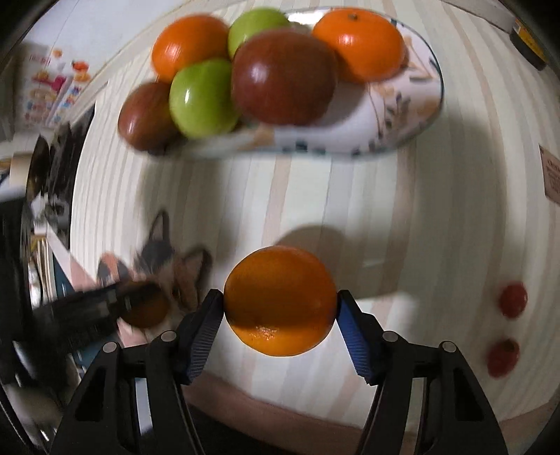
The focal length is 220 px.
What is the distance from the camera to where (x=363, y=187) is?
129 mm

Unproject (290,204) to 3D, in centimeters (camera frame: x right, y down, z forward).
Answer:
(0.8, -2.3, 14.7)

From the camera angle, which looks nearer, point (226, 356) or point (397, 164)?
point (397, 164)

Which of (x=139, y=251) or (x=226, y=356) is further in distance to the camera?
(x=139, y=251)

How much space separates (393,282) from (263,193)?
108 millimetres

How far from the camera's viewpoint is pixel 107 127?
274mm

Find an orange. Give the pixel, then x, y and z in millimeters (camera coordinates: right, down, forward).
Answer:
[280,300], at (1, 27, 92)

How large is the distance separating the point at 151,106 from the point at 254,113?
0.306 ft

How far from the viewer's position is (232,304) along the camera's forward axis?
0.10m

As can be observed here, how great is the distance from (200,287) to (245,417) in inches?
5.81

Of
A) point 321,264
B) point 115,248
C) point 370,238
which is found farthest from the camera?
point 115,248

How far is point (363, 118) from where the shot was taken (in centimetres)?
11.9

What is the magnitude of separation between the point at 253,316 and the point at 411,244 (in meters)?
0.10

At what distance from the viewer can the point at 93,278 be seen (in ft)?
0.94

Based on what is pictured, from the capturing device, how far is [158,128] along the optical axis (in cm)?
13.4

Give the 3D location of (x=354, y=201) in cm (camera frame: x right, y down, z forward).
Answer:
(4.8, -2.3, 13.2)

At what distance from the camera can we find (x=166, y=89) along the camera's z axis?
12.4cm

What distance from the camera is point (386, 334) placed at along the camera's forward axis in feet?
0.25
